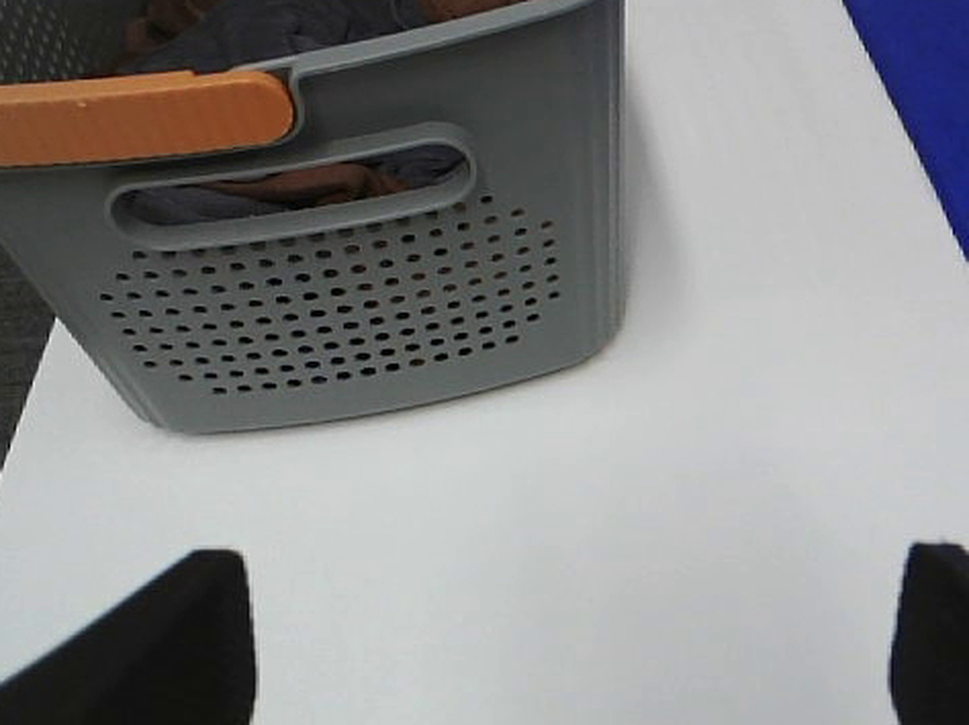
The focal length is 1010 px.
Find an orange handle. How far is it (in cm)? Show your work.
Position in the image: (107, 113)
Edge pixels: (105, 78), (110, 162)
Size in the image = sqrt((110 - 105)**2 + (162 - 78)**2) = 84 px
Physical size ~ 2.5 cm
Depth = focal length * physical size / size in the image = 1010 * 2.5 / 84 = 30.1 cm
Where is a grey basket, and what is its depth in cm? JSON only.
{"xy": [352, 299], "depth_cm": 38.6}
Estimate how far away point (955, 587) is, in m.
0.105
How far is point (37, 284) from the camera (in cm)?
37.1
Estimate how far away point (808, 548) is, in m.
0.397
